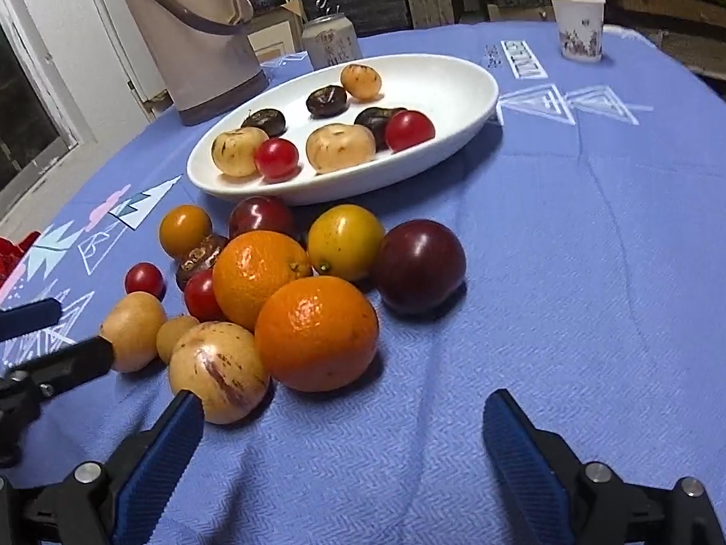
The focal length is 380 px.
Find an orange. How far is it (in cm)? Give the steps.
Location: (319, 325)
Endpoints: (257, 348), (377, 321)
Size in pixels = √((377 - 257)² + (348 - 321)²) = 123 px
Actual size ≈ 4.5 cm
Distance = focal length · actual size / size in pixels = 380 · 4.5 / 123 = 13.9 cm
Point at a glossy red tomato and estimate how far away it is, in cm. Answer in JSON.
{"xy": [408, 128], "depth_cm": 22.0}
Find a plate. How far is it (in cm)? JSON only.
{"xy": [456, 92], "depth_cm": 28.4}
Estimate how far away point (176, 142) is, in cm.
47.7
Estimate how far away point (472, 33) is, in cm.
46.8
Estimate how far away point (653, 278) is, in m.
0.13
